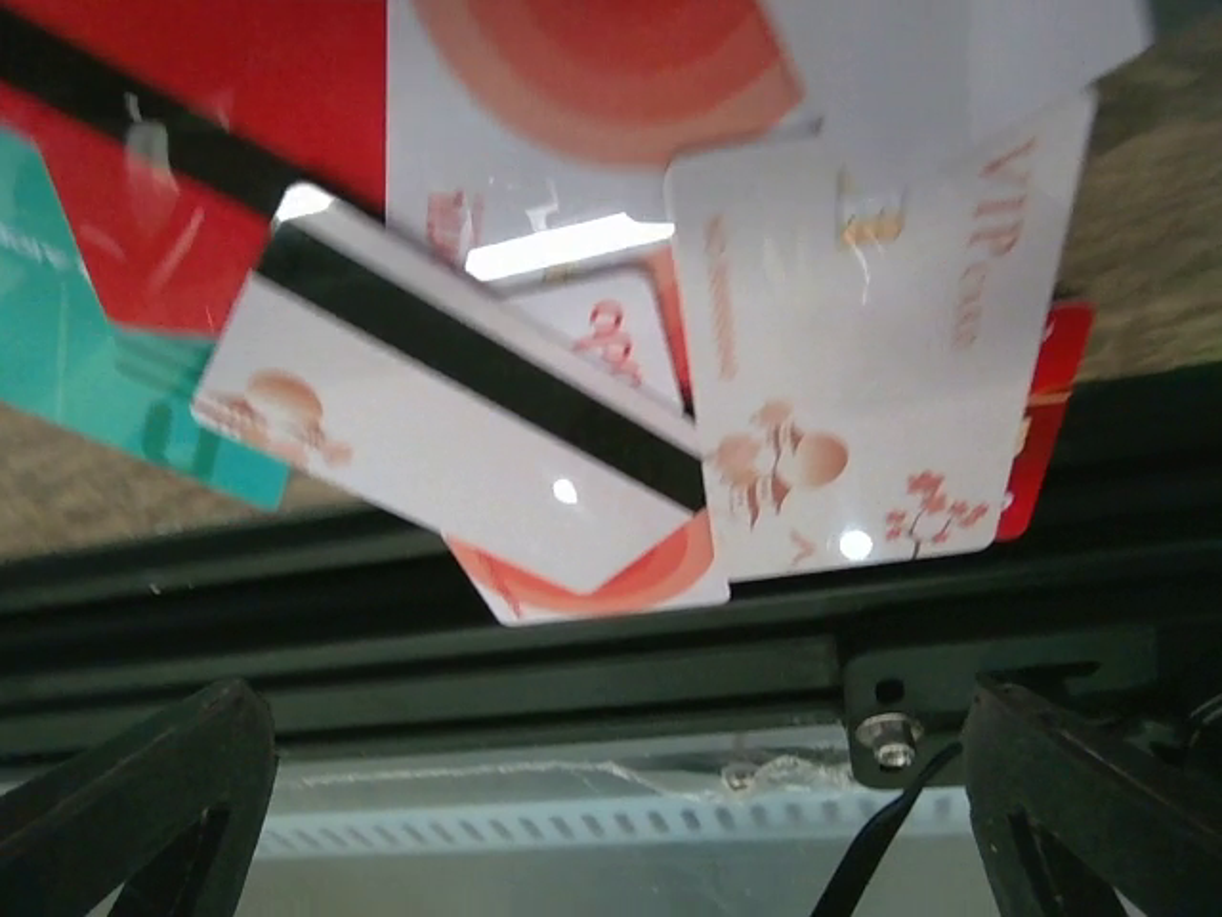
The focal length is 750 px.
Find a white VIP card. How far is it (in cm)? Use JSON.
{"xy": [863, 329], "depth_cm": 11.4}
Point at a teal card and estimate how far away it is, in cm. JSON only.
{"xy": [111, 383], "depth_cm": 13.5}
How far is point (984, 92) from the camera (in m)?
0.09
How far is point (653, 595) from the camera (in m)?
0.16
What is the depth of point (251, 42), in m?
0.09
